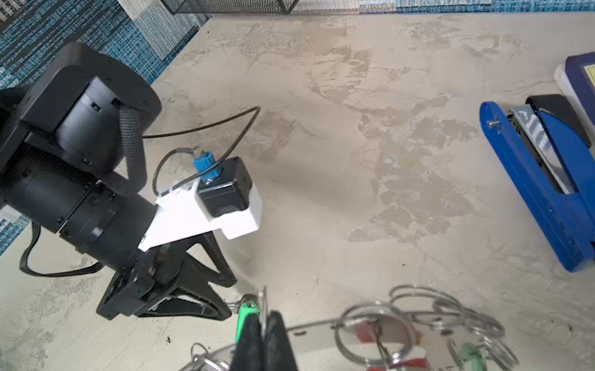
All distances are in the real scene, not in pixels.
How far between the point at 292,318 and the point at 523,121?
27.8 centimetres

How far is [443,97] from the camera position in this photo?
39.5 centimetres

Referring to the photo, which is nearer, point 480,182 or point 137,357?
point 480,182

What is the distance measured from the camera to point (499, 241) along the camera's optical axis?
11.93 inches

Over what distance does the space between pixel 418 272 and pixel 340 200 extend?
4.06 inches

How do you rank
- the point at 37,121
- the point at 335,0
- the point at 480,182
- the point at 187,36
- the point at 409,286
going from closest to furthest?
1. the point at 37,121
2. the point at 409,286
3. the point at 480,182
4. the point at 335,0
5. the point at 187,36

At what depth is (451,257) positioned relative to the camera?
30.9 centimetres

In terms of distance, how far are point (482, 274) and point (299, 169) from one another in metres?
0.211

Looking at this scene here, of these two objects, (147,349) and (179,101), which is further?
(179,101)

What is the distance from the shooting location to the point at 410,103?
0.407m

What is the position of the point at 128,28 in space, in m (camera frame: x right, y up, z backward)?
(-0.387, 0.337, -0.670)

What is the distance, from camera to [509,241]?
0.301 m

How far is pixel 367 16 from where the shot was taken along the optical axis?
0.527 metres

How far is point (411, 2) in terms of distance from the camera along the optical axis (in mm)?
507

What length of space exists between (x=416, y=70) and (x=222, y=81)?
337 millimetres

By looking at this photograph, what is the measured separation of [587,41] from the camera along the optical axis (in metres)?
0.369

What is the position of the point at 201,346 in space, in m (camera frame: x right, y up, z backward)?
(-0.101, -0.155, -0.344)

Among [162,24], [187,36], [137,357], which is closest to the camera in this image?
[137,357]

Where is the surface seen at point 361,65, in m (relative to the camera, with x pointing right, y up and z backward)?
(0.091, 0.166, -0.471)

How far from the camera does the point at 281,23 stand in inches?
24.20

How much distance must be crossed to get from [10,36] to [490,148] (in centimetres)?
76.7

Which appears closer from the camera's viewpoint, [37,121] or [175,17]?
[37,121]

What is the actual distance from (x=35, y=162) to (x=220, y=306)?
0.180m
